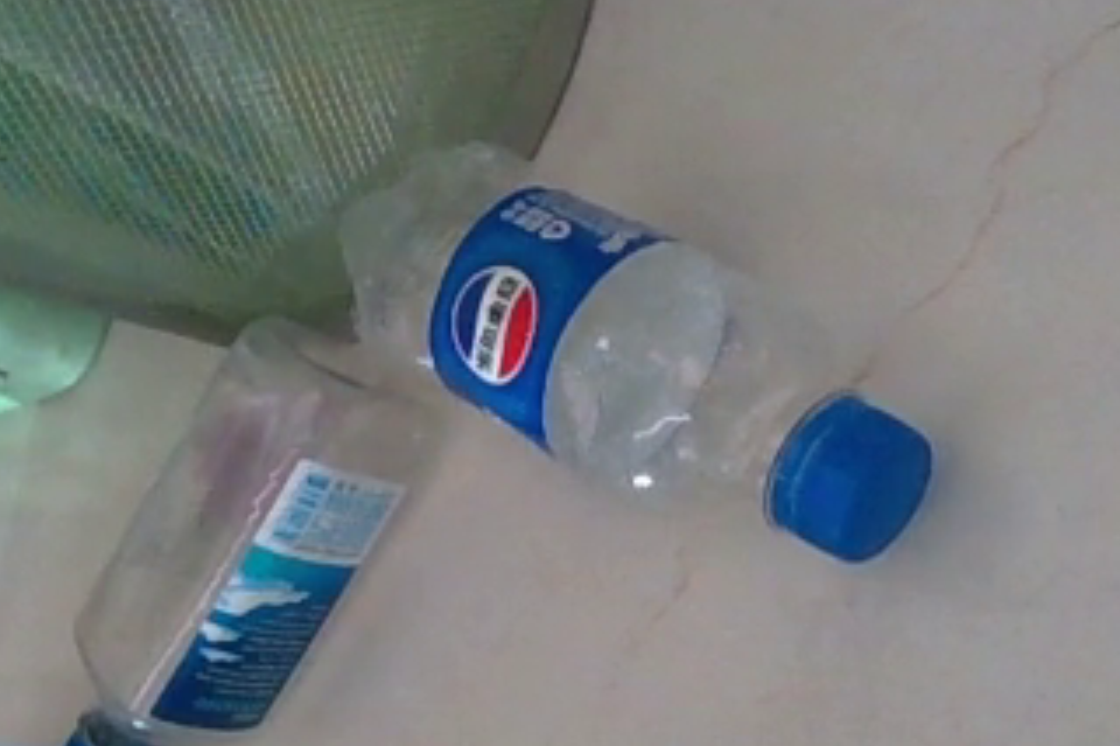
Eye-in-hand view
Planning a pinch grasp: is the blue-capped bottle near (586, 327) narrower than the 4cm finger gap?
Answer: no
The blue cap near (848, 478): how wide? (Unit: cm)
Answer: 3.1
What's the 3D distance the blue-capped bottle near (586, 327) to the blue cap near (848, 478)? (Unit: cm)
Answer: 6.5
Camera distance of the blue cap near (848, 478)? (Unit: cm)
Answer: 26.3
